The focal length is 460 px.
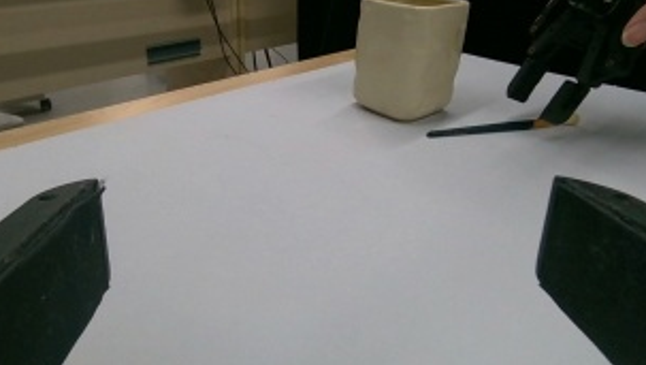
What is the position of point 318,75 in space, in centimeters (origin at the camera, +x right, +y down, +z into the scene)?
(-0.6, -13.3, 57.7)

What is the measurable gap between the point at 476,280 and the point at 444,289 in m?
0.021

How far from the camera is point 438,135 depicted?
17.02 inches

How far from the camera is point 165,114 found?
0.447 meters

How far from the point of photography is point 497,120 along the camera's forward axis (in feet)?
1.556

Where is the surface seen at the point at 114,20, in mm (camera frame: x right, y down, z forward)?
(-646, -502, 1352)

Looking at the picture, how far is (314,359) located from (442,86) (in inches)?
12.71

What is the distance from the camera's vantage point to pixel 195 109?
458 mm

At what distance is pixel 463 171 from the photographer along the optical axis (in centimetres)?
37.5

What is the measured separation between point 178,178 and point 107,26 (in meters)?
1.247

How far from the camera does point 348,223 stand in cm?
30.4

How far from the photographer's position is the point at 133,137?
39.4 centimetres

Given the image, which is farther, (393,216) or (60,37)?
(60,37)

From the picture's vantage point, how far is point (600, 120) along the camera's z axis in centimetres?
48.8

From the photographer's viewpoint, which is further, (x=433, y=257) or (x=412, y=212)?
(x=412, y=212)

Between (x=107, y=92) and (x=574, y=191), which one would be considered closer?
(x=574, y=191)

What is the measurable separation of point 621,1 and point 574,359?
0.297 m

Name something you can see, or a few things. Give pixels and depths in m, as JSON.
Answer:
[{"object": "cup", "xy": [410, 52], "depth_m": 0.416}, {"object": "brush", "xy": [487, 129], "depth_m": 0.447}]
